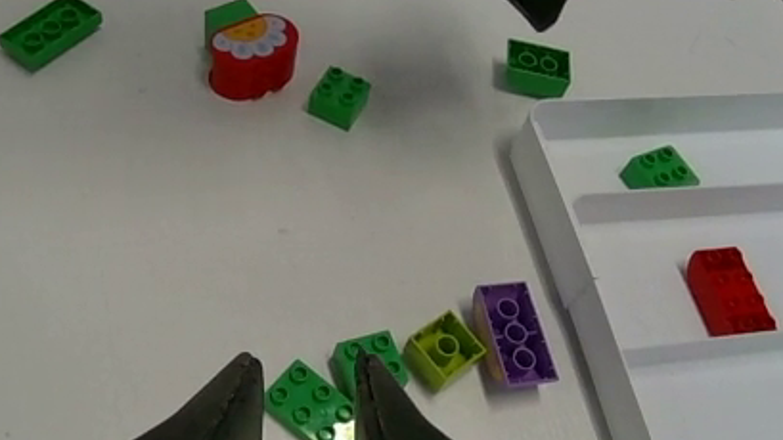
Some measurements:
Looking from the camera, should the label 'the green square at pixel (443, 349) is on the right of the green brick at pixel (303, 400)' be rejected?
no
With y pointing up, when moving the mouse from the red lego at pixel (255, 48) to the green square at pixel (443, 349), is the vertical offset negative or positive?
negative
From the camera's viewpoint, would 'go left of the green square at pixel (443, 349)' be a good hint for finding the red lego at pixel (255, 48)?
yes
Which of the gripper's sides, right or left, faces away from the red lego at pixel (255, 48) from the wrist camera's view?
right
